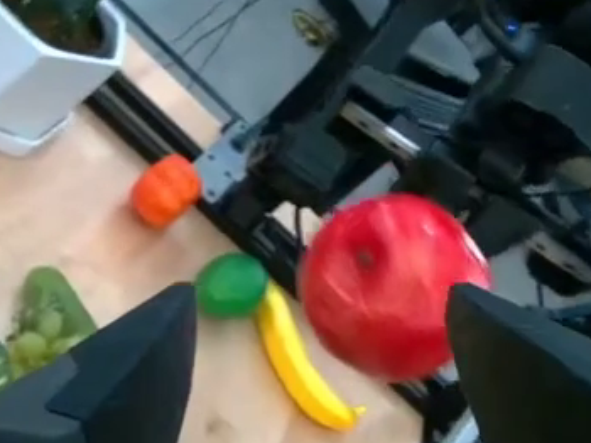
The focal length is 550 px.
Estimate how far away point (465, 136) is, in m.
0.29
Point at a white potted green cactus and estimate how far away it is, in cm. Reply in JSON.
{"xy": [34, 48], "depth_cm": 43.0}
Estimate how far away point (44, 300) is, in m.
0.41
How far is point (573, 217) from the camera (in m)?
0.30
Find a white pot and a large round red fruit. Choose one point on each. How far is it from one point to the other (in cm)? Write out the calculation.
White pot: pixel (16, 83), depth ≈ 45.7 cm
Large round red fruit: pixel (394, 251), depth ≈ 20.9 cm
Offset across the image ≈ 28.9 cm
Depth offset = 45.7 - 20.9 = 24.8 cm
Distance = √(offset across the image² + depth offset²) = √(28.9² + 24.8²) = 38.1 cm
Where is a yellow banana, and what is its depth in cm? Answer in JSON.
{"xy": [311, 394], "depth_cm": 56.5}
